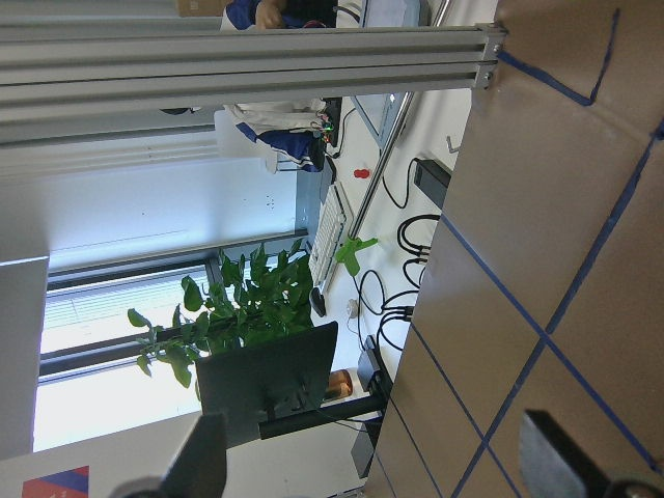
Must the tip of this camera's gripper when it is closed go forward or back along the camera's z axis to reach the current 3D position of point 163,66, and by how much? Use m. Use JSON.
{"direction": "forward", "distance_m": 0.261}

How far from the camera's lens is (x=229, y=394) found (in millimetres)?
1090

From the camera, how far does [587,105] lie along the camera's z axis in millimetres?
443

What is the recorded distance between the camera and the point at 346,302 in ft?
4.667

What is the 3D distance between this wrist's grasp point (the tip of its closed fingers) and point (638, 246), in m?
0.367

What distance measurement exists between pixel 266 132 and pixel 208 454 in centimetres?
163.7

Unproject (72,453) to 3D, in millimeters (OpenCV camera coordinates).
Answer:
(-1350, 1056, 2474)

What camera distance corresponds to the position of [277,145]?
1.704m

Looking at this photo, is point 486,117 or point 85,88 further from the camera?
point 486,117

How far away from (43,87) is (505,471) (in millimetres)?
704

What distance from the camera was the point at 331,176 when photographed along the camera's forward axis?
133.1 centimetres

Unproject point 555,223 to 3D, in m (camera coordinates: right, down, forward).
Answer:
(0.232, -0.027, 0.505)

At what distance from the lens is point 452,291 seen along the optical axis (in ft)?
2.346

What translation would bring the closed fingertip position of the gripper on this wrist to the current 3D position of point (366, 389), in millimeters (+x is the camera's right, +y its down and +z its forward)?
(75, 320, 1135)

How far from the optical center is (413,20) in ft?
2.525

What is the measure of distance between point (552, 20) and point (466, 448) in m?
0.608

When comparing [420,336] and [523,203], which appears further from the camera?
[420,336]

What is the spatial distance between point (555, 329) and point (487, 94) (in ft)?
0.917

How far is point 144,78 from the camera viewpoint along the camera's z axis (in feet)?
1.384

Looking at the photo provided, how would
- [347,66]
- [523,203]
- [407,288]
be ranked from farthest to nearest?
[407,288]
[523,203]
[347,66]

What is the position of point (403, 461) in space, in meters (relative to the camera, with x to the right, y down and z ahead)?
(0.145, 0.446, 1.013)

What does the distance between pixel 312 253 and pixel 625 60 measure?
4.074ft

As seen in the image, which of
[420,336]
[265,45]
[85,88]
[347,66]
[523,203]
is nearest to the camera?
[85,88]

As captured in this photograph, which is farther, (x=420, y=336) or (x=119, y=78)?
(x=420, y=336)

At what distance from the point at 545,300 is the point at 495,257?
0.091 metres

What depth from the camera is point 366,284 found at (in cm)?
123.3

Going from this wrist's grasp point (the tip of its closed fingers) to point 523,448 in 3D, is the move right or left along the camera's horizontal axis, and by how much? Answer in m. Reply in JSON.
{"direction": "right", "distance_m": 0.044}
